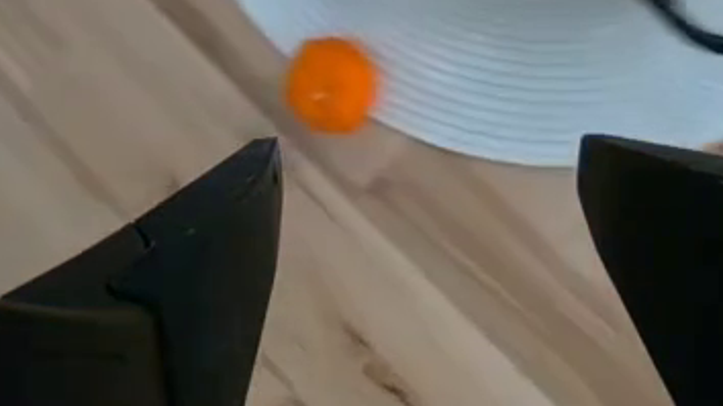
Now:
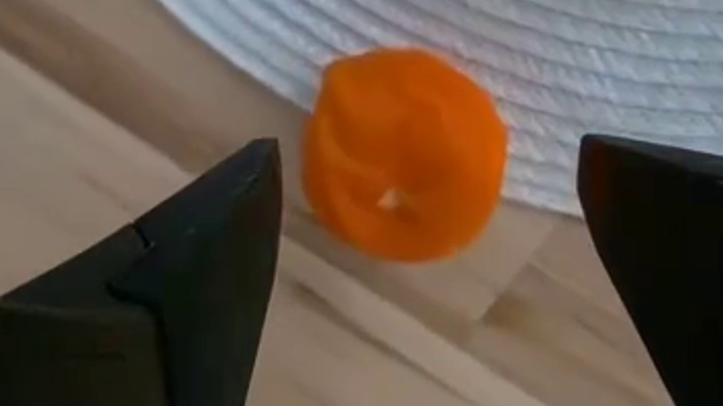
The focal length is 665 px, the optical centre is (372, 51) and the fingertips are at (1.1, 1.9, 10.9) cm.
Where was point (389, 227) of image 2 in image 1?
[314, 109]
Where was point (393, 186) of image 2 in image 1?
[320, 92]
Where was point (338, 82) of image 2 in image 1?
[308, 49]
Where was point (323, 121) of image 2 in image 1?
[295, 59]
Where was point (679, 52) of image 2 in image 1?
[475, 62]
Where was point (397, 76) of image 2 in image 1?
[329, 45]
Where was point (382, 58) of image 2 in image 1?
[330, 41]
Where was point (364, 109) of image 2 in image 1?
[316, 61]
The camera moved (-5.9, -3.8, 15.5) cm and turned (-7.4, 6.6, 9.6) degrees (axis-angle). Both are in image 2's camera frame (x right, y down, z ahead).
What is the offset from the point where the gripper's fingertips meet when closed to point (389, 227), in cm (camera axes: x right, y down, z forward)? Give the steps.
Match in image 1: (314, 109)
Lens distortion: small
Corrected for the turn = (314, 109) rotated by (7.4, -6.6, -9.6) degrees = (240, 39)
Shift in y = 39 - 227 = -188 px
Pixels from centre = 39 - 51 = -12 px
Depth = (focal length * move down - pixels from centre * move ahead) / shift = (665 * (-3.8) - (-12) * 15.5) / (-188) = (-2527 - (-186)) / (-188) = -2341 / (-188) = 12.5 cm
Right of the camera = (x - centre x) * depth / focal length = (389 - 372) * 12.5 / 665 = 0.3 cm
Down from the camera = (y - centre y) * depth / focal length = (227 - 51) * 12.5 / 665 = 3.3 cm
Offset = (right, down, depth) - fingertips = (0.3, 3.3, 12.5) - (1.1, 1.9, 10.9) = (-0.8, 1.4, 1.6) cm
Would the fingertips close on that exact spot? no
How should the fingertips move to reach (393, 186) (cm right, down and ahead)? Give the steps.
Match in image 1: (320, 92)
Lens distortion: small
Corrected for the turn = (320, 92) rotated by (7.4, -6.6, -9.6) degrees = (243, 21)
Shift in y = 21 - 186 = -165 px
Pixels from centre = 21 - 51 = -30 px
Depth = (focal length * move down - pixels from centre * move ahead) / shift = (665 * (-3.8) - (-30) * 15.5) / (-165) = (-2527 - (-465)) / (-165) = -2062 / (-165) = 12.5 cm
Right of the camera = (x - centre x) * depth / focal length = (393 - 372) * 12.5 / 665 = 0.4 cm
Down from the camera = (y - centre y) * depth / focal length = (186 - 51) * 12.5 / 665 = 2.5 cm
Offset = (right, down, depth) - fingertips = (0.4, 2.5, 12.5) - (1.1, 1.9, 10.9) = (-0.7, 0.6, 1.6) cm
Would the fingertips close on that exact spot? maybe
